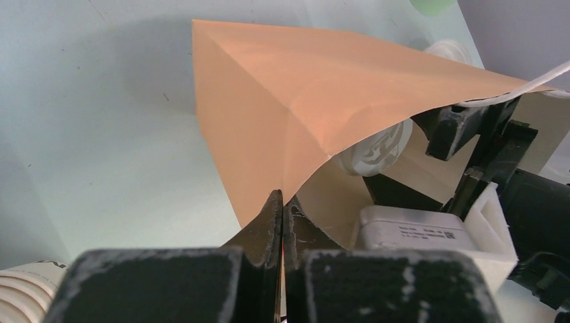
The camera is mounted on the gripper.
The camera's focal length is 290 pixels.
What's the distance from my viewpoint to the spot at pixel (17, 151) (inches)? 11.3 in
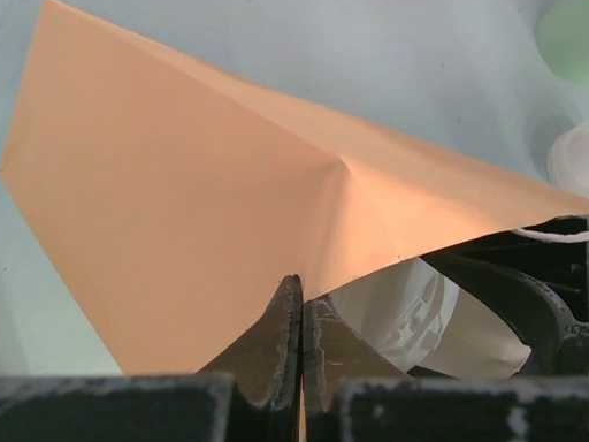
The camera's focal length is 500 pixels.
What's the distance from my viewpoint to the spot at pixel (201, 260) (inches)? 6.8 in
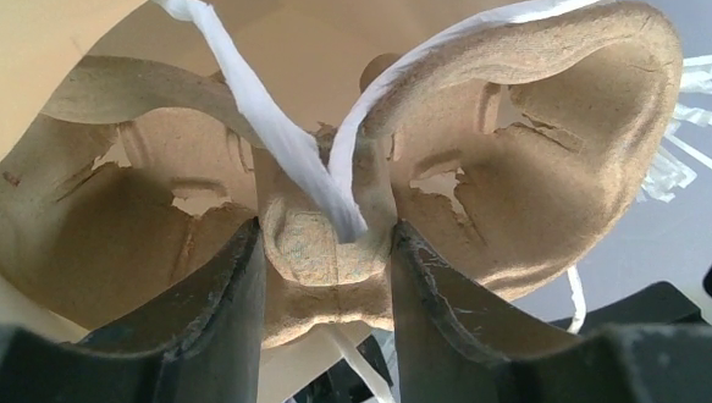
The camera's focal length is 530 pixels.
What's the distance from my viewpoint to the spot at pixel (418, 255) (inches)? 4.5 in
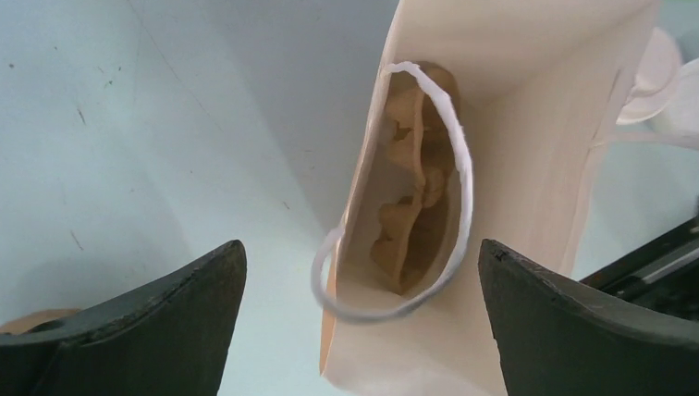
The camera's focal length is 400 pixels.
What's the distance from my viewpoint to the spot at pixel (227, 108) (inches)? 17.8 in
